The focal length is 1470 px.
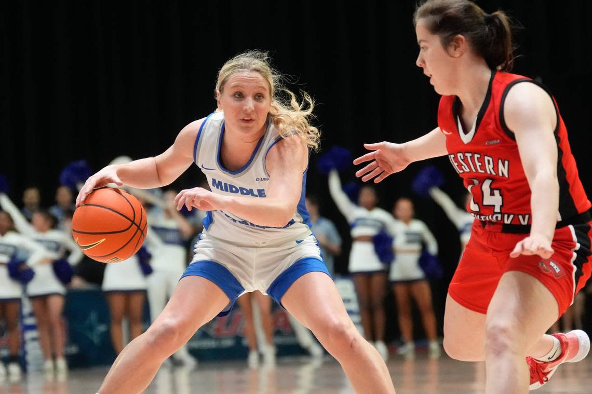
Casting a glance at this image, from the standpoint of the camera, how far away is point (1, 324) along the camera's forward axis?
1547 cm

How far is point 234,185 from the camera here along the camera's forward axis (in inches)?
256

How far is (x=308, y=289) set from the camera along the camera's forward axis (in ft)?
19.8

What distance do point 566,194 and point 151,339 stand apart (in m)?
1.73

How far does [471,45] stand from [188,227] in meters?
11.0

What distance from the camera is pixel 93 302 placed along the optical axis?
1598 centimetres

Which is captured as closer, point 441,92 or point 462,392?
point 441,92

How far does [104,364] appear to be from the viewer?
16.1 meters

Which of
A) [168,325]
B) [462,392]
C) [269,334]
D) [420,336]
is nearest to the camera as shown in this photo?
[168,325]

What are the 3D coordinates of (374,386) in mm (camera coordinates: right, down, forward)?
(305, 734, 5708)

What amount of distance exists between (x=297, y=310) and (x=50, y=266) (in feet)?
31.1

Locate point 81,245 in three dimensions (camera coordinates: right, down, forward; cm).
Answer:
(-91, 21, 627)

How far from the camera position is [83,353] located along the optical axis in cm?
1596

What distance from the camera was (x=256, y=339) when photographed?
16.1 m

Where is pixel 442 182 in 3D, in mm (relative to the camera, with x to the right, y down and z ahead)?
(1741, -173, 17551)

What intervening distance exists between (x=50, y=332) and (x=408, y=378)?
5.34 metres

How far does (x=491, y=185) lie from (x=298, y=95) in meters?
15.9

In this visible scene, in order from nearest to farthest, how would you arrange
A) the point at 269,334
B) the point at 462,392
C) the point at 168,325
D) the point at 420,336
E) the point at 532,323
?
the point at 532,323
the point at 168,325
the point at 462,392
the point at 269,334
the point at 420,336

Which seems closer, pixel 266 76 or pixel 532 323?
pixel 532 323

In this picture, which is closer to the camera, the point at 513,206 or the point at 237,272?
the point at 513,206

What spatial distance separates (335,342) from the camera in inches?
226

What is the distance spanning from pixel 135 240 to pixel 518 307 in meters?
2.16

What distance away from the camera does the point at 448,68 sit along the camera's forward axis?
5308mm
